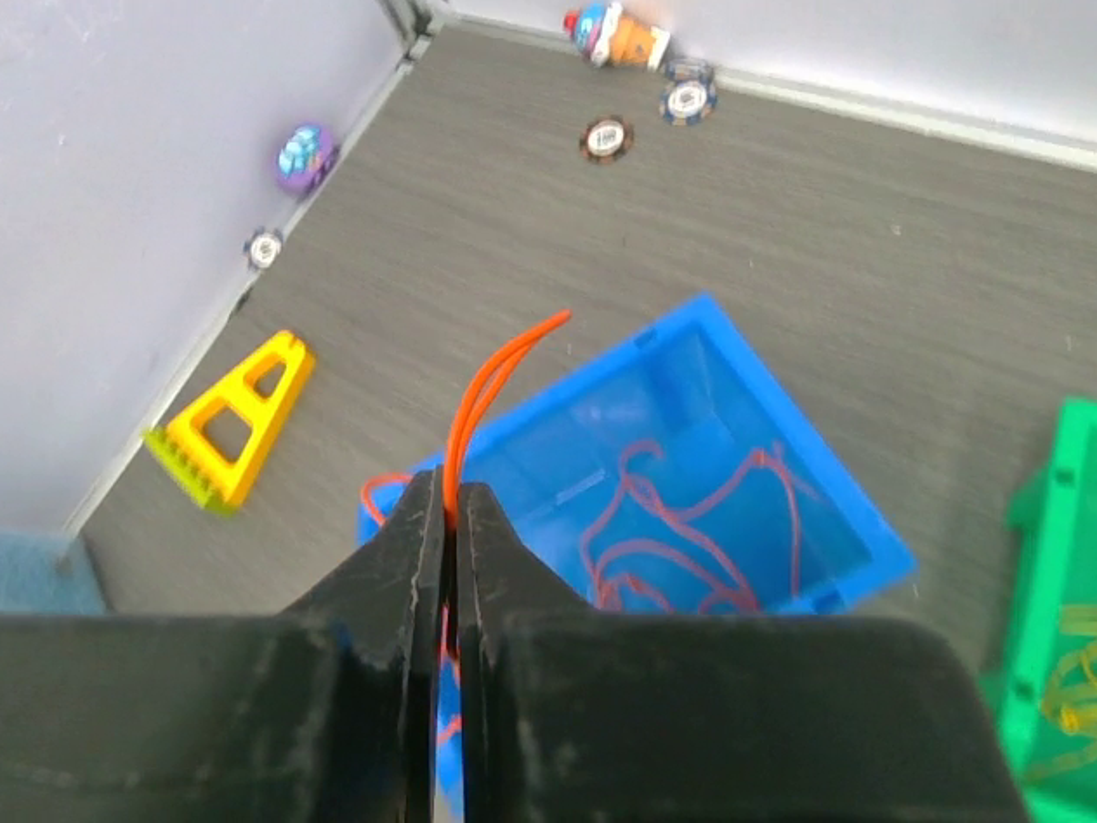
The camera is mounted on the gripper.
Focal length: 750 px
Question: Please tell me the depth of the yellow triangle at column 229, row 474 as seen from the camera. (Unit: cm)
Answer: About 54.6 centimetres.

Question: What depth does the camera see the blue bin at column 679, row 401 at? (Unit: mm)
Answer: About 422 millimetres.

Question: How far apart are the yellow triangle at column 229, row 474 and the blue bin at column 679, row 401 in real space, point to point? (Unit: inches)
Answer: About 12.7 inches.

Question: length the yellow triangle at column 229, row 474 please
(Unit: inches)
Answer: About 5.2 inches.

